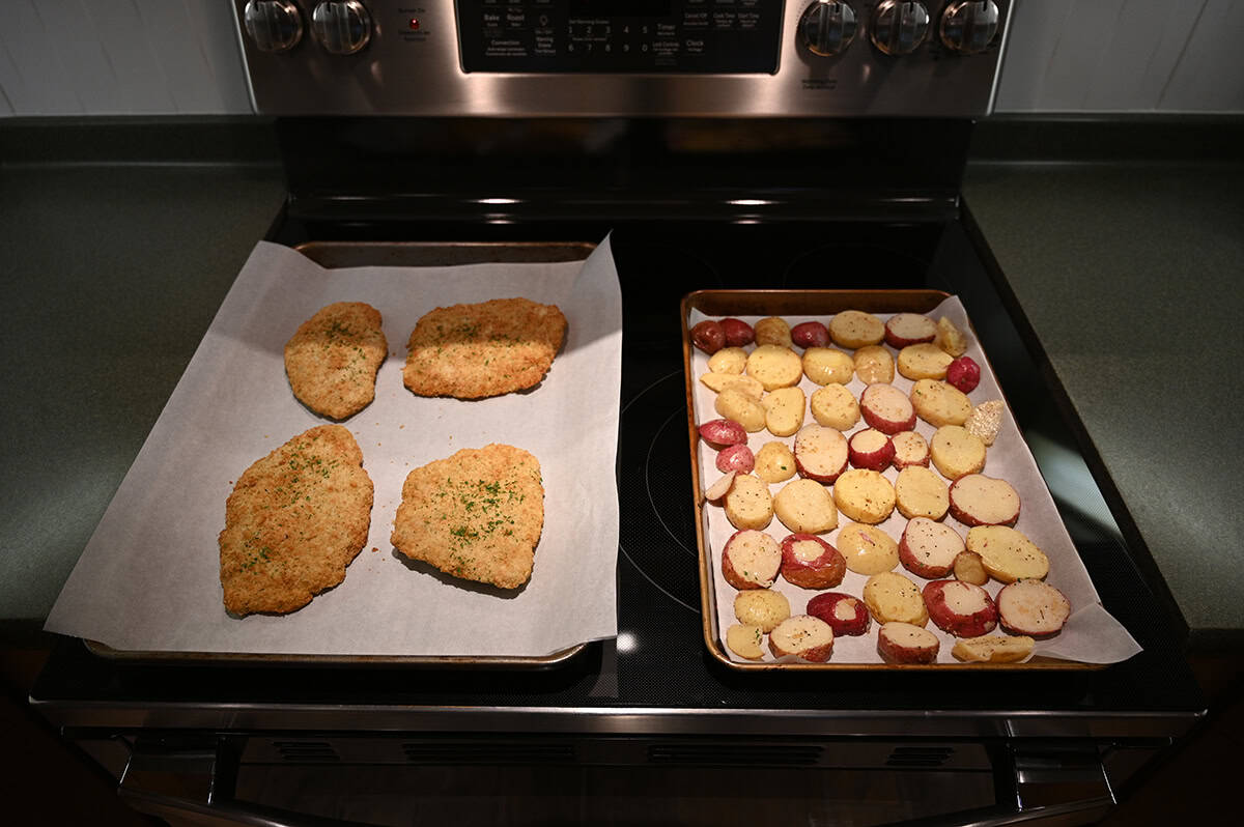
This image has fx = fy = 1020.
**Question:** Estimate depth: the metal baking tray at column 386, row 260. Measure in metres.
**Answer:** about 0.928 metres

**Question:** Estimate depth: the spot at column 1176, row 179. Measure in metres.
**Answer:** about 0.980 metres

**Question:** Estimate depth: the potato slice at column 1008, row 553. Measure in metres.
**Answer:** about 0.681 metres

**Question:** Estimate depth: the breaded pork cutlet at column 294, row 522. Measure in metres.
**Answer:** about 0.727 metres

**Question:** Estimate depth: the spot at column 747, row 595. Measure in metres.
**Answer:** about 0.658 metres

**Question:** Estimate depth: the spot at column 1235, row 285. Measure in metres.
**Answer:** about 0.861 metres

